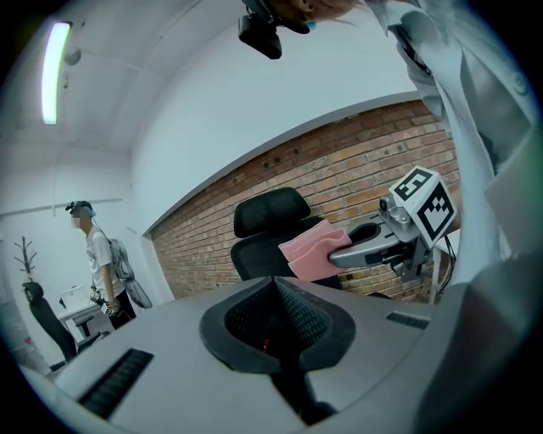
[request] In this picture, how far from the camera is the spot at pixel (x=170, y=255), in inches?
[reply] Approximately 58.3 inches
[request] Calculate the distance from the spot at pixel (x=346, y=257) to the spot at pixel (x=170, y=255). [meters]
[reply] Approximately 2.068 meters
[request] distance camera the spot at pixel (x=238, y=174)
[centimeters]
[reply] Approximately 84.8 centimeters
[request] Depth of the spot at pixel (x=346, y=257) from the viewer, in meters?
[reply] Approximately 0.161 meters
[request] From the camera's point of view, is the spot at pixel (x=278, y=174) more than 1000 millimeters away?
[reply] No
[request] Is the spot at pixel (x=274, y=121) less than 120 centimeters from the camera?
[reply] Yes
